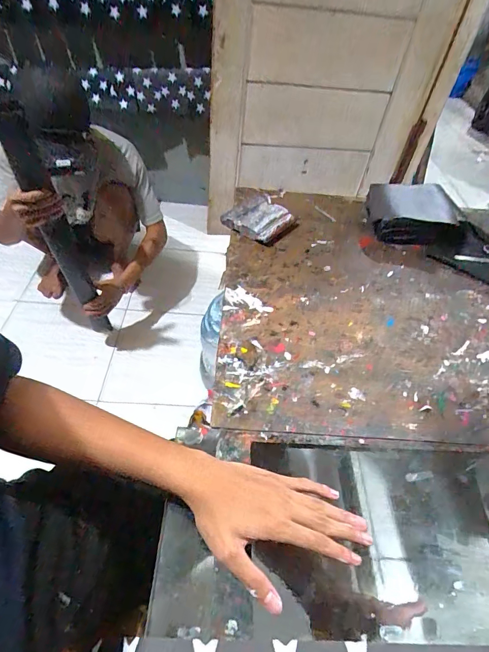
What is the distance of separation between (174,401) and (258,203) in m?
0.71

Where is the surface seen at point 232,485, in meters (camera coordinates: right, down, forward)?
(-0.012, 0.160, 0.375)

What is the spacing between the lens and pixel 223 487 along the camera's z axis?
1.215ft

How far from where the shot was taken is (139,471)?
0.37m

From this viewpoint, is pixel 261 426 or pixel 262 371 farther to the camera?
pixel 262 371

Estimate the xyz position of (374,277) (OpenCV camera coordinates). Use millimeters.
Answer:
(233, -87, 671)

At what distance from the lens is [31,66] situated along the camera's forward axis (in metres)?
1.07

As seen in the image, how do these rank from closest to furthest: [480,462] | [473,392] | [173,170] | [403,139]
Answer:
1. [480,462]
2. [473,392]
3. [173,170]
4. [403,139]

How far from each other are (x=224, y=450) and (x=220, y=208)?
4.344 feet

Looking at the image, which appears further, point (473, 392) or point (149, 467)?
point (473, 392)

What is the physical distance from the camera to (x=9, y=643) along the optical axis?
1.132 feet

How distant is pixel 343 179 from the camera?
5.229ft

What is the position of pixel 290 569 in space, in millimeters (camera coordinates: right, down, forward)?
(45, 236, 362)

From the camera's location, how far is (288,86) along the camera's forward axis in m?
1.18

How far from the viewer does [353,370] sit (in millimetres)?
535

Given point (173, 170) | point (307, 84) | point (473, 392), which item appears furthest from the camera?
point (173, 170)

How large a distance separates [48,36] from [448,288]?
1252mm

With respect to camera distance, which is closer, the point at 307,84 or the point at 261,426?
the point at 261,426

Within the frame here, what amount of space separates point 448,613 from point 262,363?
1.073 feet

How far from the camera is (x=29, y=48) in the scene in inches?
41.60

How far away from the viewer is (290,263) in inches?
26.61

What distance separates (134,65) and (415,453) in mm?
1291

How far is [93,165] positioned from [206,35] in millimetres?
456
